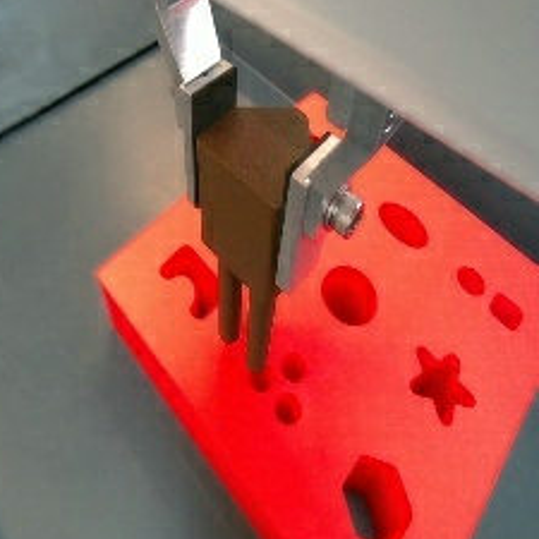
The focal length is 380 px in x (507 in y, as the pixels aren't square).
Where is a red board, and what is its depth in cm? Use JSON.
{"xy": [401, 377], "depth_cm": 22.1}
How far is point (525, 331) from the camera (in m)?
0.238
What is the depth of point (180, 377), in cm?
21.5
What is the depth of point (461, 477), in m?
0.198
